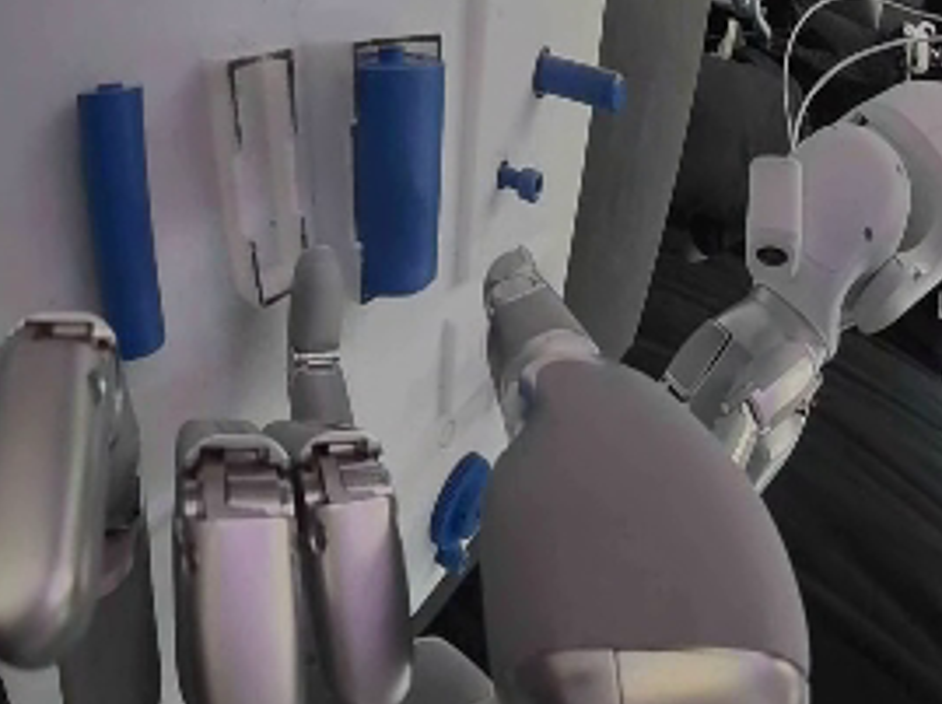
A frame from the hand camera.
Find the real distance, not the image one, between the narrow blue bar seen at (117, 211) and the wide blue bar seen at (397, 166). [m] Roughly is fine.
roughly 0.07 meters
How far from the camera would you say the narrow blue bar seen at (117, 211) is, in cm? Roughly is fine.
9 centimeters from the camera.
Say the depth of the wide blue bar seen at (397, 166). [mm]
129 millimeters from the camera.
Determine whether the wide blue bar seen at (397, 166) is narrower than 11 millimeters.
no
